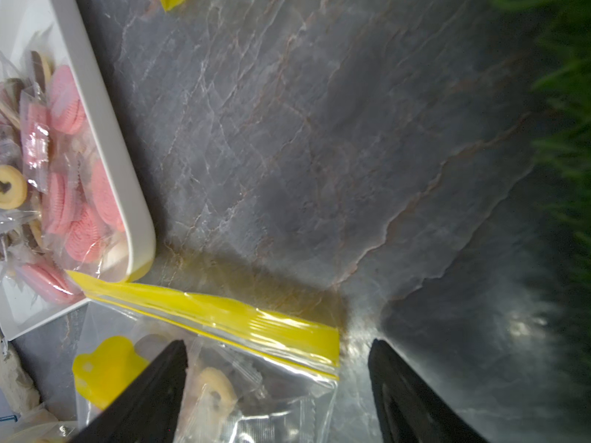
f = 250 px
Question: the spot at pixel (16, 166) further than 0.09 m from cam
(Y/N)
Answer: Y.

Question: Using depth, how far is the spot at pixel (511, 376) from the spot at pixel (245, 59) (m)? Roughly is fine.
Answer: Approximately 0.16 m.

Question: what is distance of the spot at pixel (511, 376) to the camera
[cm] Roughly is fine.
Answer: About 9 cm.

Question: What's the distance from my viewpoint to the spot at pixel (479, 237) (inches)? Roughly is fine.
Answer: 4 in.

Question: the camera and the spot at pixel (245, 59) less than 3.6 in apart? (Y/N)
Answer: N.

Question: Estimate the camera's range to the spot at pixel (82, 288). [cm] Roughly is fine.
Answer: Roughly 15 cm from the viewpoint.

